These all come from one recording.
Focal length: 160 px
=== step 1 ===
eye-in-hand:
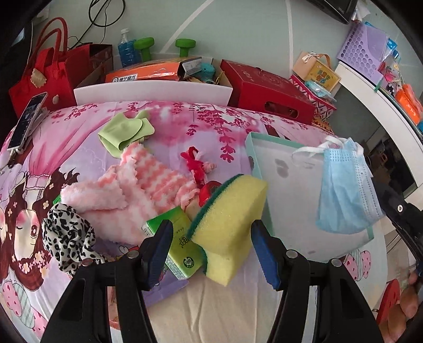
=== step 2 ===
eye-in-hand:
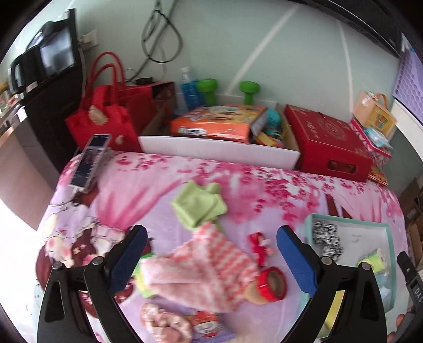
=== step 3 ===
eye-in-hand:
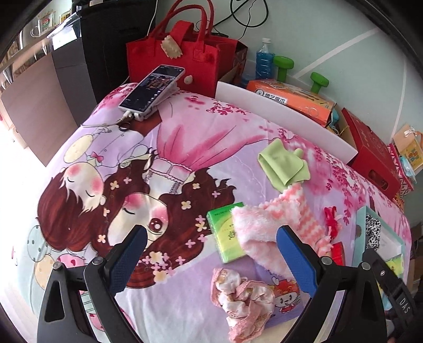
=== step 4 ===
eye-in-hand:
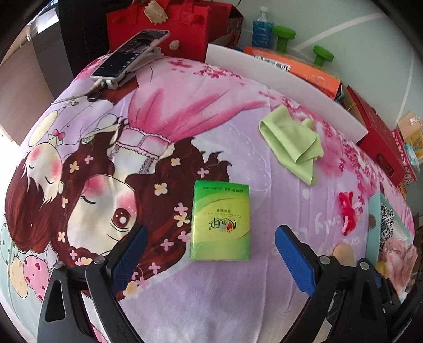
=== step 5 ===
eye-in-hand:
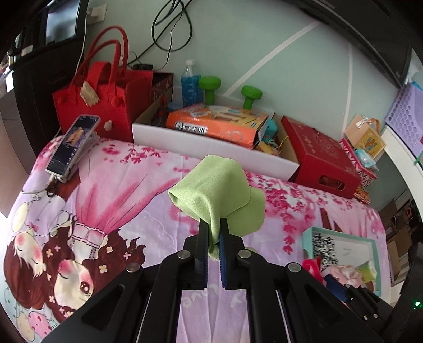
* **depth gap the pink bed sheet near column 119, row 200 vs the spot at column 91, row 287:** 9.7 cm
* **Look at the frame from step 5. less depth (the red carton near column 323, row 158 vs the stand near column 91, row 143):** the stand
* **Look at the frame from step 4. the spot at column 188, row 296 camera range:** 10.8 cm
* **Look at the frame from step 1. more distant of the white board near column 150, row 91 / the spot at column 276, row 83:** the spot at column 276, row 83
